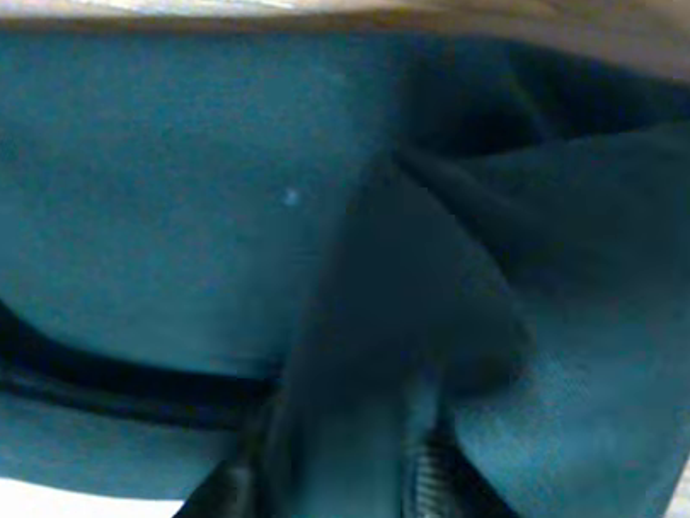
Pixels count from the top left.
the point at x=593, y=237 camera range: 13cm.
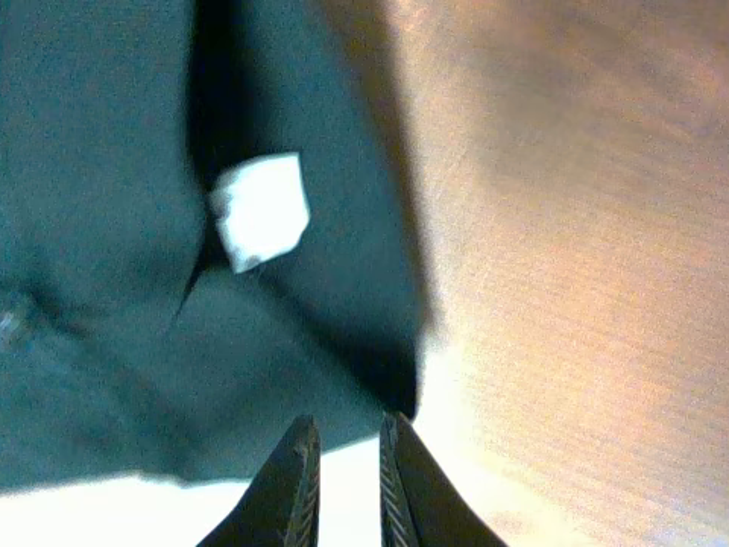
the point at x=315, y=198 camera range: 18cm.
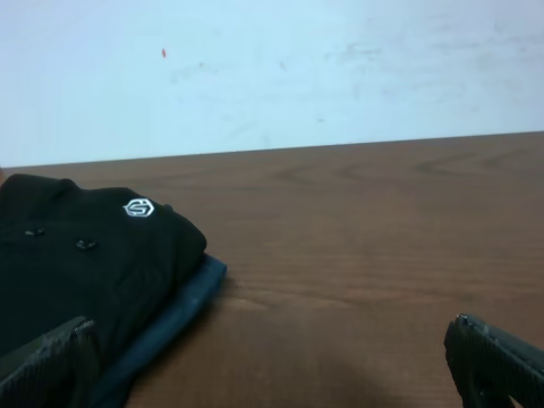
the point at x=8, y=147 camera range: 64cm.
